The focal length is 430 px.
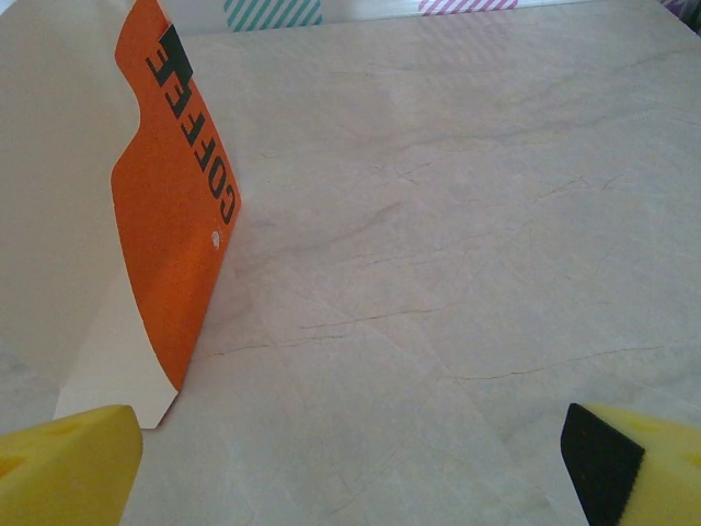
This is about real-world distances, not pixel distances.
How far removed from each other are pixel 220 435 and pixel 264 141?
18.8cm

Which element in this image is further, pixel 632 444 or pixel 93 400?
pixel 93 400

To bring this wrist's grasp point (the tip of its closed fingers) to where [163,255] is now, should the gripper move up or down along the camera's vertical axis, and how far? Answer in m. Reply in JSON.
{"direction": "up", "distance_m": 0.038}

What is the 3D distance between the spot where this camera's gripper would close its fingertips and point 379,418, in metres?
0.07

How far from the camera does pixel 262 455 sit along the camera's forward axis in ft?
0.52

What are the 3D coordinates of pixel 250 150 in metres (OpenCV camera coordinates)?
(-0.061, -0.073, 0.277)

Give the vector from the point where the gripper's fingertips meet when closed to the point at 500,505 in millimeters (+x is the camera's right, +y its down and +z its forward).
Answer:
(50, 45, 49)

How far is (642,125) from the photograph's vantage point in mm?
263

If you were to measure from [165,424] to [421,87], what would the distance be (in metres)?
0.27

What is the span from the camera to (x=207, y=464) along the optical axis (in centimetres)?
15.7

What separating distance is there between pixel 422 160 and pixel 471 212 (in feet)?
0.17

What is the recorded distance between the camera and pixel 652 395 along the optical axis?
6.30 inches

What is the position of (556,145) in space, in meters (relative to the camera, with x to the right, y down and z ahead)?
(0.127, -0.072, 0.257)

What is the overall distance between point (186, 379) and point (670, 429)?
162mm

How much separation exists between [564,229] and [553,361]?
76 millimetres

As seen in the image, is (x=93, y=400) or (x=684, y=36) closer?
(x=93, y=400)

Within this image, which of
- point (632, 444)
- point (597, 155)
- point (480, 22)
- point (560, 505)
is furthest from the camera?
point (480, 22)

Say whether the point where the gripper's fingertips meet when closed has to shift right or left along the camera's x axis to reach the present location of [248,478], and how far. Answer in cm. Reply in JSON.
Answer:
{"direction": "left", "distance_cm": 3.6}

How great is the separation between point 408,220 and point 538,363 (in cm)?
9.5

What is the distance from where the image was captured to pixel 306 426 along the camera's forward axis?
0.16m

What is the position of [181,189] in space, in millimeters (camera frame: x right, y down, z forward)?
(-67, -31, 175)

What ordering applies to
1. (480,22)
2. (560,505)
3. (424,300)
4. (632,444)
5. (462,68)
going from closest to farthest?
(632,444), (560,505), (424,300), (462,68), (480,22)

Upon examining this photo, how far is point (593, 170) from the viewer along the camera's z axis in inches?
9.49

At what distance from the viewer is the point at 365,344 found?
0.600 feet

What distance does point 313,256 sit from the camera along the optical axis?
8.50 inches

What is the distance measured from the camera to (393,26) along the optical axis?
0.38 meters

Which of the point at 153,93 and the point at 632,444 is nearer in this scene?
the point at 632,444
